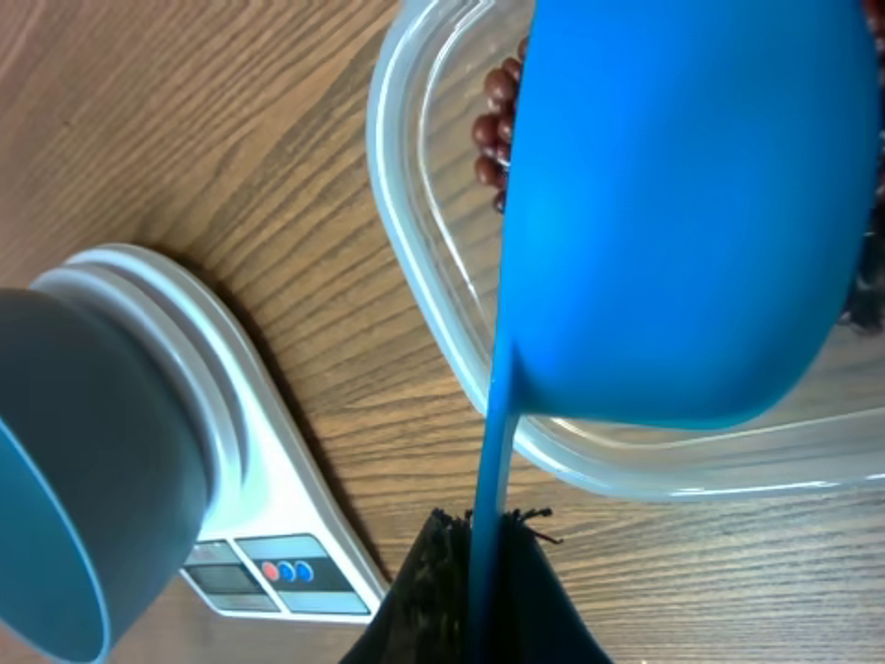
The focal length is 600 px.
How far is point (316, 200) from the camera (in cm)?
23.2
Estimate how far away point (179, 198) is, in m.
0.27
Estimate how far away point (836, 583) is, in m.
0.19
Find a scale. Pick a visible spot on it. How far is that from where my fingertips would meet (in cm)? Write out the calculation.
Where the fingertips would meet: at (491, 549), depth: about 9.5 cm
Scale: at (279, 565), depth: about 30.8 cm
Forward = object depth - fingertip depth = 30.8 - 9.5 = 21.3 cm
Right of the fingertips: about -11.0 cm
Down from the fingertips: about 8.7 cm
Distance = sqrt(forward^2 + right^2 + down^2) = sqrt(21.3^2 + (-11.0)^2 + 8.7^2) = 25.5 cm
